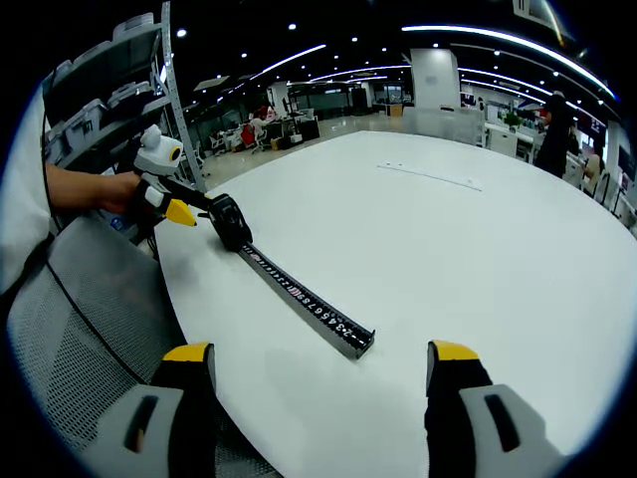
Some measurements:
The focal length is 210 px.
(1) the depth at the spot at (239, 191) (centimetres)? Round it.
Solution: 56 centimetres.
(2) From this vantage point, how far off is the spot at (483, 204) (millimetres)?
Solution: 332 millimetres.
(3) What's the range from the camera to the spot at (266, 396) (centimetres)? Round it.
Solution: 15 centimetres.
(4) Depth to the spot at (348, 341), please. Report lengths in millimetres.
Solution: 174 millimetres.
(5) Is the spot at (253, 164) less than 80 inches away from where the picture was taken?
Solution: No.
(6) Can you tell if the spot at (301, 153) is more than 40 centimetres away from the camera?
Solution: Yes.
